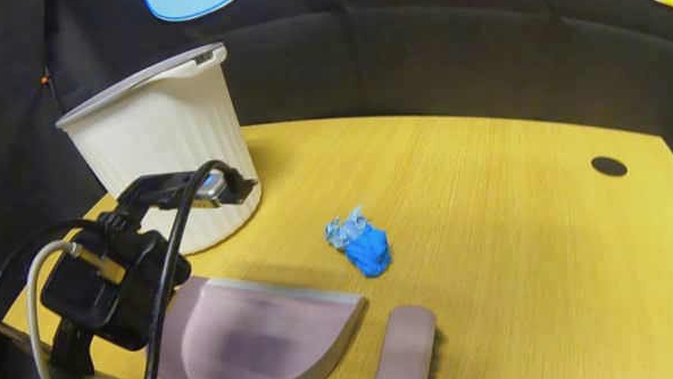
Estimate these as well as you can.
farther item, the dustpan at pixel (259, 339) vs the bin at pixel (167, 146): bin
